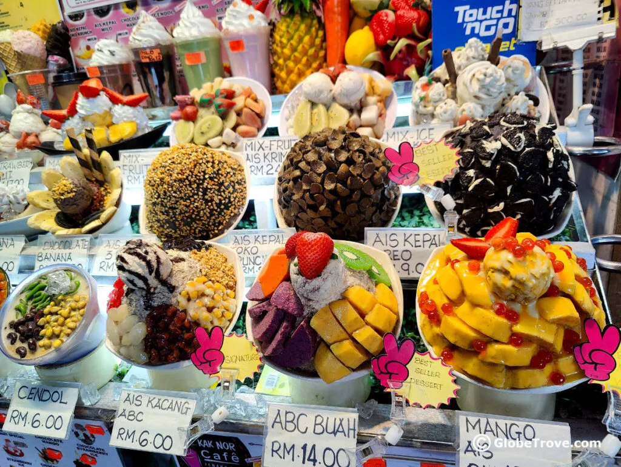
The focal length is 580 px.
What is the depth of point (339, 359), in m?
0.59
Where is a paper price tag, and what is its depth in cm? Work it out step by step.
Pixel: (153, 421)
Edges: (113, 427), (193, 413)
Size in the image = √((193 − 113)² + (427 − 413)²) = 81 px
True size ≈ 9.1 cm
Depth = focal length × true size / size in the image = 580 × 9.1 / 81 = 65.2 cm
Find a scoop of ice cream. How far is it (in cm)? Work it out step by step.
Pixel: (518, 275)
Edges: (483, 269), (551, 279)
Size in the image = √((551 − 483)² + (279 − 269)²) = 69 px
True size ≈ 6.5 cm
Depth = focal length × true size / size in the image = 580 × 6.5 / 69 = 54.6 cm
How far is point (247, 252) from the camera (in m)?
0.78
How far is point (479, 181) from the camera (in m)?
0.70
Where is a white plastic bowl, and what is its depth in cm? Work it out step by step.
Pixel: (350, 382)
Edges: (305, 403), (391, 261)
Size in the image = √((391 − 305)² + (403 − 261)²) = 166 px
True size ≈ 18.3 cm
Depth = focal length × true size / size in the image = 580 × 18.3 / 166 = 63.9 cm
